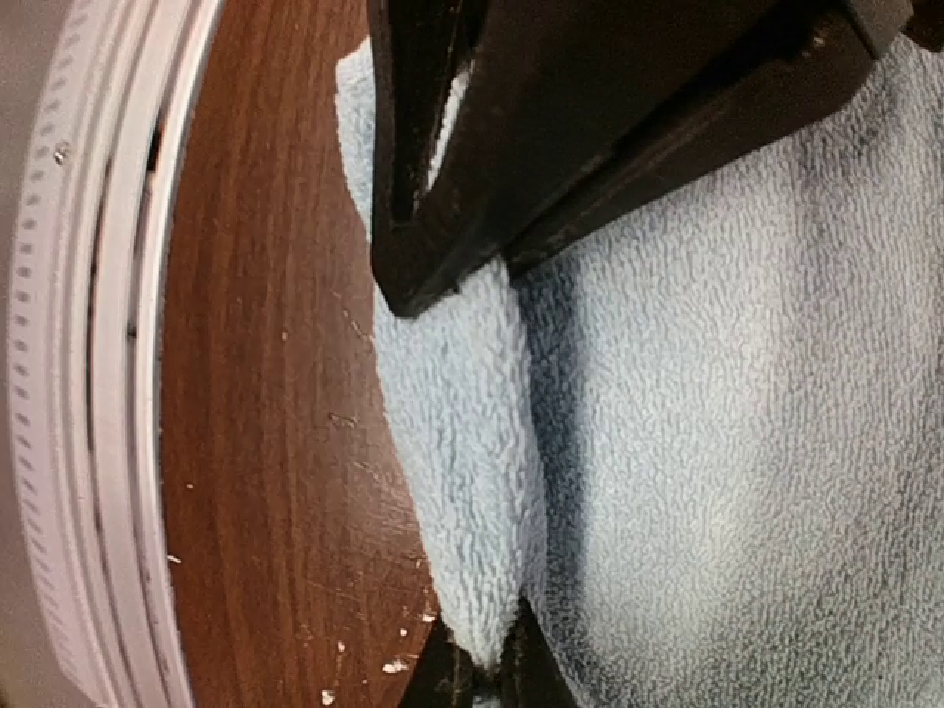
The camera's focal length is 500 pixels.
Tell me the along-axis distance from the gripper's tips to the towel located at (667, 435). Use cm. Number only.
1.0

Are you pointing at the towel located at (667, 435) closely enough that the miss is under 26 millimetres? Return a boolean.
False

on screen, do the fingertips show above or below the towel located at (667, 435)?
Below

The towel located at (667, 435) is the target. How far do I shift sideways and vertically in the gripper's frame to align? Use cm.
3.2 right and 3.9 up

